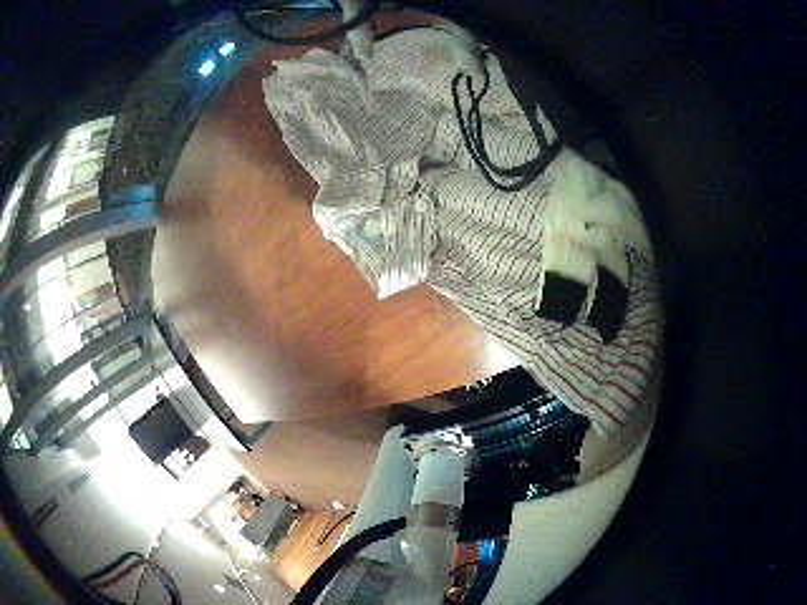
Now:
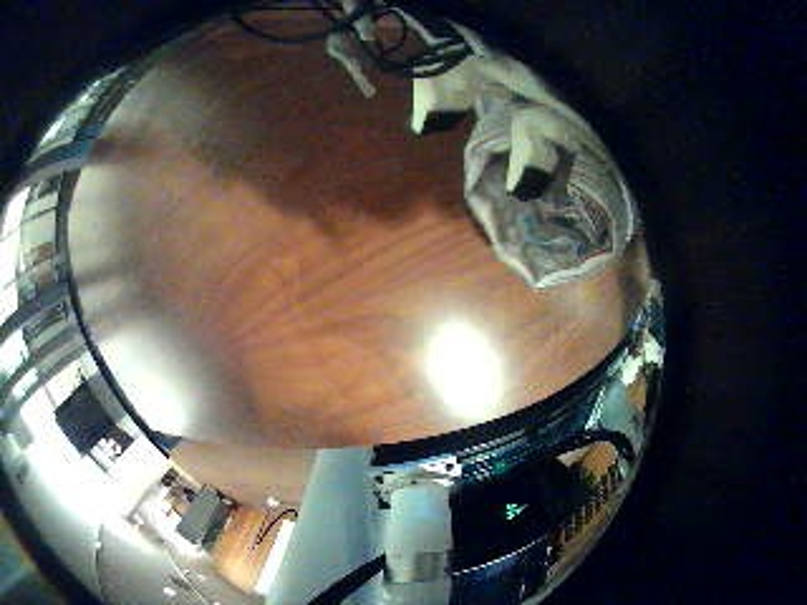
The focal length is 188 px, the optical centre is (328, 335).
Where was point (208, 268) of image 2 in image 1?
[293, 321]
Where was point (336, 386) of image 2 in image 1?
[356, 369]
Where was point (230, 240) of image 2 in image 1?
[302, 310]
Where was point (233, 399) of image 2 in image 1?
[308, 382]
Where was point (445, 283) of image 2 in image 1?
[390, 319]
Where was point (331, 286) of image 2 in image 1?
[345, 326]
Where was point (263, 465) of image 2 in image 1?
[329, 466]
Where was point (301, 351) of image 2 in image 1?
[338, 353]
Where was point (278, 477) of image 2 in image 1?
[342, 479]
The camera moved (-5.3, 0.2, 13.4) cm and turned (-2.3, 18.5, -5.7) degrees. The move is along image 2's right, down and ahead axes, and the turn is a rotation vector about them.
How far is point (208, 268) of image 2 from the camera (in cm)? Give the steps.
In image 1: (293, 321)
Lens distortion: too large to triangulate
Estimated depth ≈ 10.2 cm
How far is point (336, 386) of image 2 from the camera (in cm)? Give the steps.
In image 1: (356, 369)
Lens distortion: small
Corrected for the turn = (356, 369) rotated by (2.3, -18.5, 5.7) degrees = (292, 361)
Parallax in x = 292 - 336 = -44 px
Pixels from centre = 292 - 328 = -36 px
Depth = (focal length · move right - pixels from centre · move ahead) / parallax = (188 · (-5.3) - (-36) · 13.4) / (-44) = (-996.4 - (-482.4)) / (-44) = -514 / (-44) = 11.7 cm
